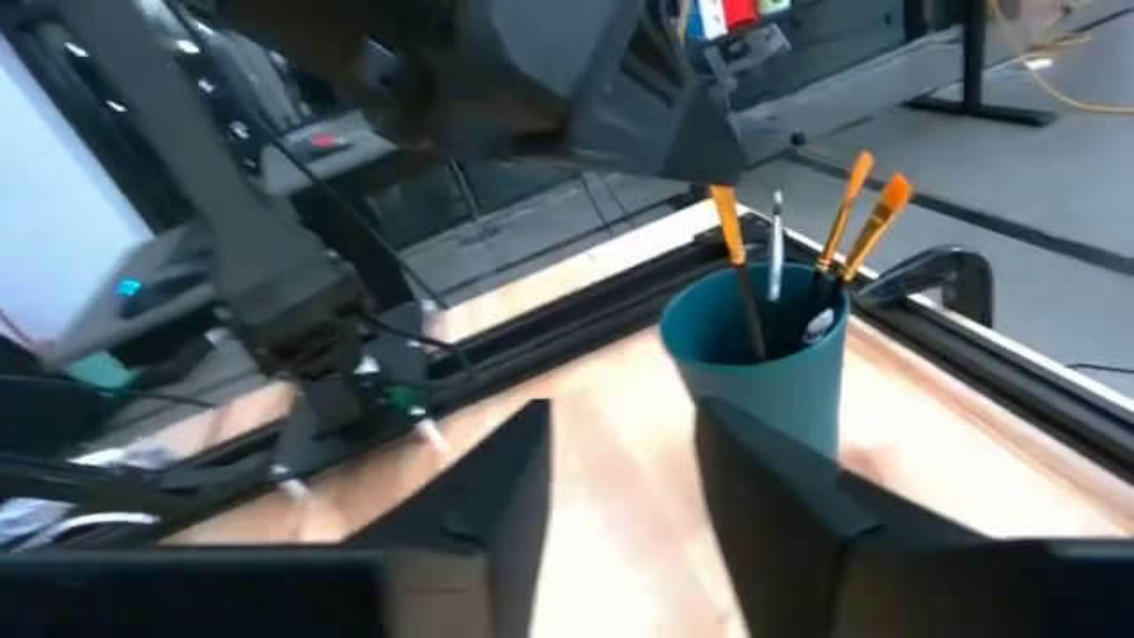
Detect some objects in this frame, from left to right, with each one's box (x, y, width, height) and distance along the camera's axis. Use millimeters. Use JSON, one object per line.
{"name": "teal cup", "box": [659, 264, 190, 195], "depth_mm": 234}
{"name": "black metal clamp", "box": [693, 213, 78, 42], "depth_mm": 499}
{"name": "orange paintbrush", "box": [831, 174, 82, 129], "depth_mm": 211}
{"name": "black metal clamp", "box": [856, 246, 138, 82], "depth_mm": 361}

